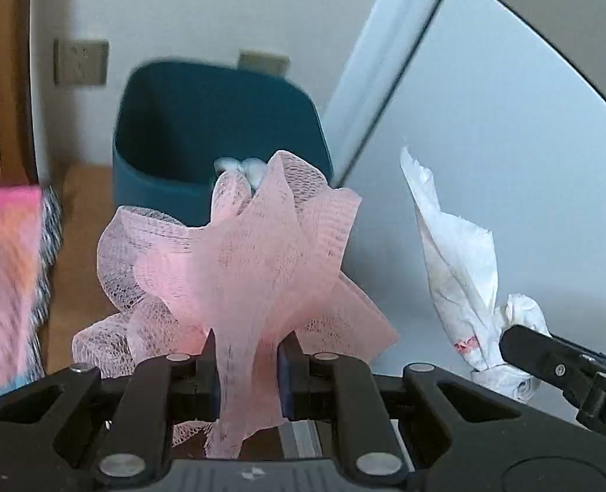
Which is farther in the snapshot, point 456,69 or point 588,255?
point 456,69

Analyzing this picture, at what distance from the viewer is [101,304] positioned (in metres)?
0.554

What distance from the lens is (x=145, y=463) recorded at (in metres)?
0.057

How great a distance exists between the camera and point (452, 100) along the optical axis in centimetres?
54.7

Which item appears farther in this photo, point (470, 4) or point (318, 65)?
point (318, 65)

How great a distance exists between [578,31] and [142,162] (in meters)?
0.560

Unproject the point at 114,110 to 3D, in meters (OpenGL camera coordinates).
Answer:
(-0.310, 0.226, -0.651)

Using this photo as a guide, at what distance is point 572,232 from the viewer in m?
0.369

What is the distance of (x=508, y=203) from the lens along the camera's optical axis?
1.502ft

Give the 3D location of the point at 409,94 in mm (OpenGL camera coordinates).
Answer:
(173, 236, -646)

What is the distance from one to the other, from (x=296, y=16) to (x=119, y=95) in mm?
312

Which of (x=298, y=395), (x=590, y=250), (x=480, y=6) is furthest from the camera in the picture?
(x=480, y=6)

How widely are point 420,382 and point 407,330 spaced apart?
0.592 meters

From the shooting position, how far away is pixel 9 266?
0.526 meters

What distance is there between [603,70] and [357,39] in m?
0.441

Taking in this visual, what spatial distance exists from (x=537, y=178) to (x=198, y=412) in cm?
43.8

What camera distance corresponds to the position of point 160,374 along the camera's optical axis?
8.7 cm

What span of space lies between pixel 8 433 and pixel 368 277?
741mm

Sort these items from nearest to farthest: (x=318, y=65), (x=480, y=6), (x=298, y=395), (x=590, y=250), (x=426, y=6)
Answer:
(x=298, y=395) < (x=590, y=250) < (x=480, y=6) < (x=426, y=6) < (x=318, y=65)

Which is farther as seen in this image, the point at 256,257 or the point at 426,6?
the point at 426,6

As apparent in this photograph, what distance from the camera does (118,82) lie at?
61.1 centimetres

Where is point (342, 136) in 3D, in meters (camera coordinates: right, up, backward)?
(0.074, 0.197, -0.770)

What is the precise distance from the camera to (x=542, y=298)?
407 millimetres
